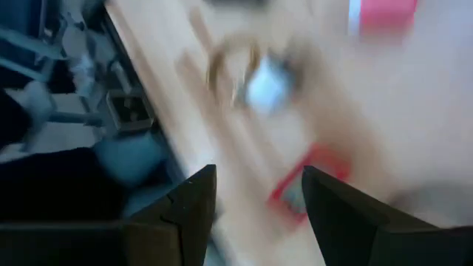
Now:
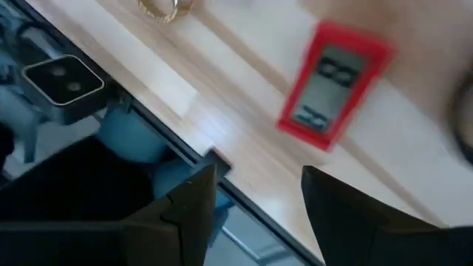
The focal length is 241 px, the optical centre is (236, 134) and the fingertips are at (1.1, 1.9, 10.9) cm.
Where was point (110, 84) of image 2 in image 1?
[155, 120]
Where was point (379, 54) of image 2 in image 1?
[343, 170]
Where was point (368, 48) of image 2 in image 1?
[337, 165]
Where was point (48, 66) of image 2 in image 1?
[123, 99]
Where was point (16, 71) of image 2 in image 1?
[103, 99]
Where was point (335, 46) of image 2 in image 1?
[319, 158]
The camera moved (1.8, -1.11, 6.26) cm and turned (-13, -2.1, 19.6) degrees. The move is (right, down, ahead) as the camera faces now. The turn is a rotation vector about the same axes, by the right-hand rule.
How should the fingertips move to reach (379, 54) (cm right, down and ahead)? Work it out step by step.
Same point in image 1: (343, 170)
Lens distortion: small
With the camera's turn undone = (343, 170) rotated by (13, 2.1, -19.6) degrees = (351, 76)
Shift in x = 351 - 379 = -28 px
Pixels from centre = 351 - 236 = 115 px
Depth = (focal length * move right - pixels from centre * move ahead) / shift = (241 * 1.8 - 115 * 6.26) / (-28) = (433.8 - 719.9) / (-28) = -286.1 / (-28) = 10.2 cm
Right of the camera = (x - centre x) * depth / focal length = (379 - 236) * 10.2 / 241 = 6.1 cm
Down from the camera = (y - centre y) * depth / focal length = (54 - 134) * 10.2 / 241 = -3.4 cm
From the fingertips = (right, down, depth) - fingertips = (6.1, -3.4, 10.2) - (1.1, 1.9, 10.9) = (5.0, -5.3, -0.7) cm
Between the fingers? no
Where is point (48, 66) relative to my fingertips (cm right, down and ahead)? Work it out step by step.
Same point in image 1: (123, 99)
Lens distortion: small
With the camera's turn undone = (123, 99) rotated by (13, 2.1, -19.6) degrees = (114, 83)
Shift in x = 114 - 48 = 66 px
Pixels from centre = 114 - 236 = -122 px
Depth = (focal length * move right - pixels from centre * move ahead) / shift = (241 * 1.8 - (-122) * 6.26) / 66 = (433.8 - (-763.72)) / 66 = 1197.52 / 66 = 18.1 cm
Right of the camera ~ -14.3 cm
Down from the camera ~ -5.2 cm
From the fingertips = (right, down, depth) - fingertips = (-14.3, -5.2, 18.1) - (1.1, 1.9, 10.9) = (-15.4, -7.1, 7.2) cm
Between the fingers? no
